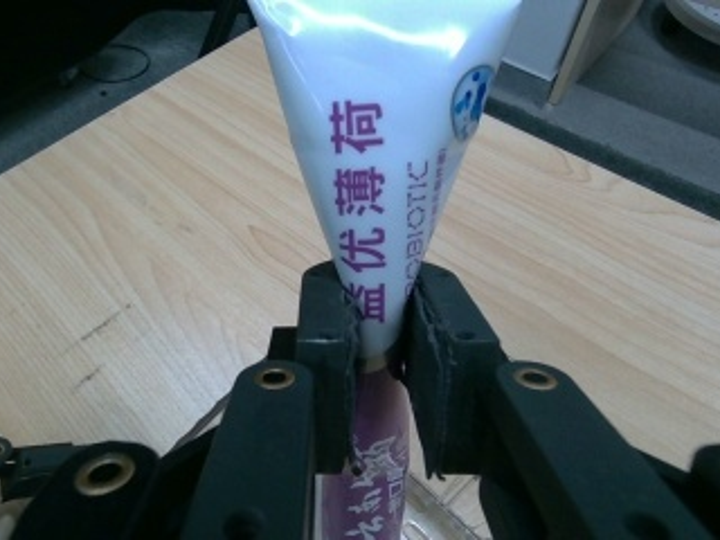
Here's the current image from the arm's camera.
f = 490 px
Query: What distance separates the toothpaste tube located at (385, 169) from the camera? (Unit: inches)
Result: 2.9 in
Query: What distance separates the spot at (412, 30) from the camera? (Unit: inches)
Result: 2.5 in
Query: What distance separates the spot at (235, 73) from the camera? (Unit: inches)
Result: 14.9 in
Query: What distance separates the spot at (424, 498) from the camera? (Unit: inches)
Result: 8.0 in
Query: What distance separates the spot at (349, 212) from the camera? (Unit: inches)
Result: 3.1 in
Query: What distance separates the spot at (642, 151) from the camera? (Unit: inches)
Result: 47.7 in
